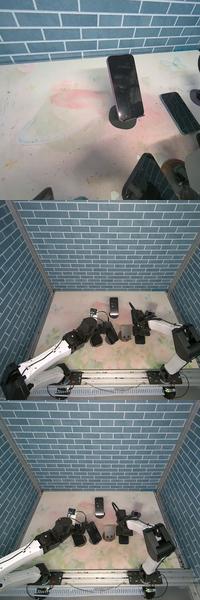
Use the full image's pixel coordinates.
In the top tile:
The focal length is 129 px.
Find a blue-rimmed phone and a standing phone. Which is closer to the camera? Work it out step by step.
Blue-rimmed phone: pixel (180, 113), depth ≈ 41.4 cm
Standing phone: pixel (125, 87), depth ≈ 31.4 cm
Comparison: 31.4 < 41.4
Closer: standing phone
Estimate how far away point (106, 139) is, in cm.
34.2
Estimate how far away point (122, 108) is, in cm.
31.3
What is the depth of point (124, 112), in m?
0.313
